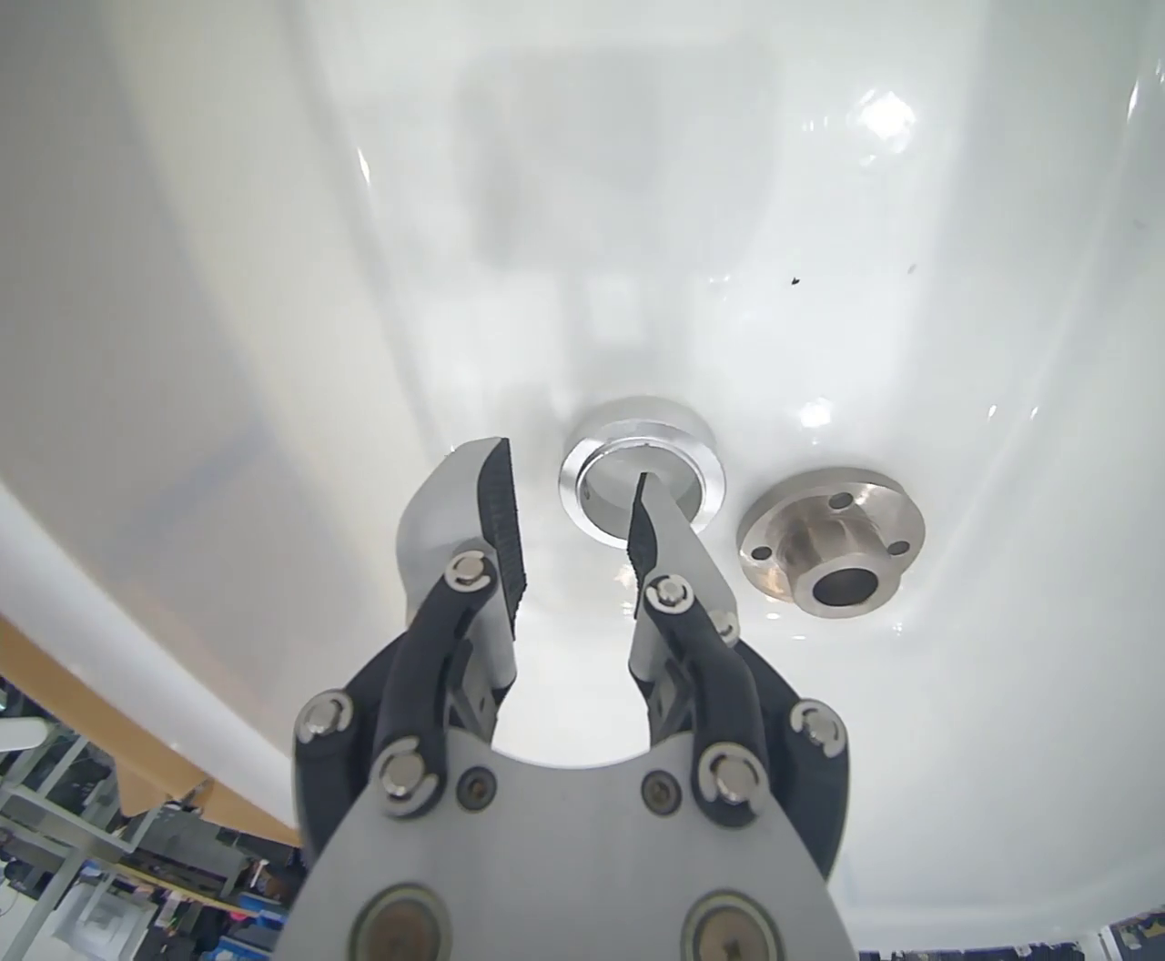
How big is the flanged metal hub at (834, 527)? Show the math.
Actual size ≈ 4.6 cm
Endpoints: (796, 604), (863, 470)
Apparent size = √((863 - 796)² + (604 - 470)²) = 150 px
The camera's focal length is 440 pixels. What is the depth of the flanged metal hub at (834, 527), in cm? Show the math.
Depth = focal length × actual size / apparent size = 440 × 4.6 / 150 = 13.5 cm
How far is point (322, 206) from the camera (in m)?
0.107
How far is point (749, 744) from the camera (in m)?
0.064
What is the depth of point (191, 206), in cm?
11.0
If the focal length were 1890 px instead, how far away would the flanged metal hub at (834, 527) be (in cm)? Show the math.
Depth = focal length × actual size / apparent size = 1890 × 4.6 / 150 = 58.0 cm
